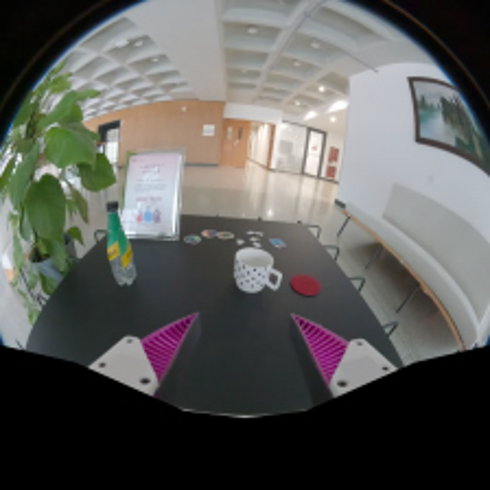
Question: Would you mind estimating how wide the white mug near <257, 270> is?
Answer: 9.8 cm.

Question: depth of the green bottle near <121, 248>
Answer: 36.2 cm.

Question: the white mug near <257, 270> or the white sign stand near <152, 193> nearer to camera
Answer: The white mug.

